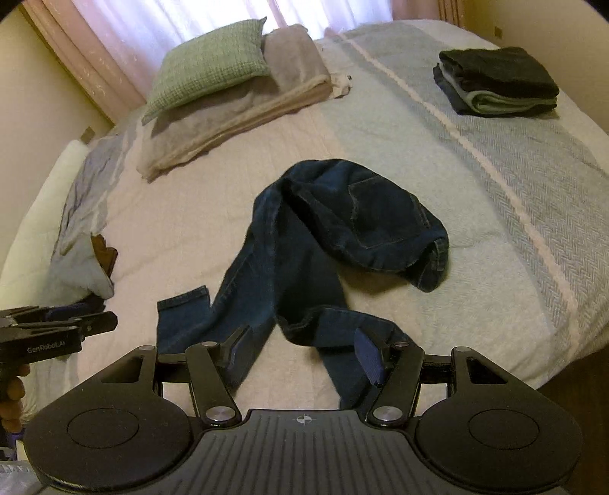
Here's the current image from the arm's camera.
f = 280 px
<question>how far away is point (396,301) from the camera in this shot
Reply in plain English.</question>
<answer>Its depth is about 40.6cm.</answer>
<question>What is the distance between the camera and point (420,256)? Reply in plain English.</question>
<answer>Close to 40.2cm.</answer>
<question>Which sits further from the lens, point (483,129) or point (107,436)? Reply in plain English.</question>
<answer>I'd go with point (483,129).</answer>
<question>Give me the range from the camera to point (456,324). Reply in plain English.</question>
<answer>Roughly 35.5cm from the viewpoint.</answer>
